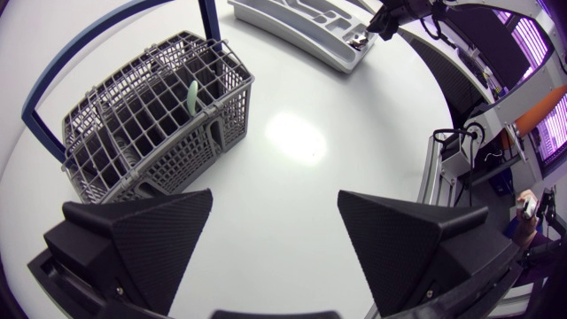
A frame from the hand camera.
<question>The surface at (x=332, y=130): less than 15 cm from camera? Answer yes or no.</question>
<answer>No</answer>
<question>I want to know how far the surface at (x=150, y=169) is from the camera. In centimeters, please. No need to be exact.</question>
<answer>Measured from the camera, the surface at (x=150, y=169) is 17 cm away.</answer>
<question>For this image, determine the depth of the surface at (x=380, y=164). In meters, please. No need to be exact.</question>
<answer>Measured from the camera, the surface at (x=380, y=164) is 0.32 m away.</answer>
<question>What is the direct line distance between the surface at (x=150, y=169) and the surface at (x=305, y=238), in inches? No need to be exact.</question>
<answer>Going straight from the surface at (x=150, y=169) to the surface at (x=305, y=238) covers 8 in.</answer>
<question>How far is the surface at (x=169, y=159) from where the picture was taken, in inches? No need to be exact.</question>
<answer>The estimated depth of the surface at (x=169, y=159) from the camera is 7 in.</answer>
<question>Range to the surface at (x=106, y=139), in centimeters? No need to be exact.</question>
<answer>From where the picture was taken, the surface at (x=106, y=139) is about 15 cm away.</answer>
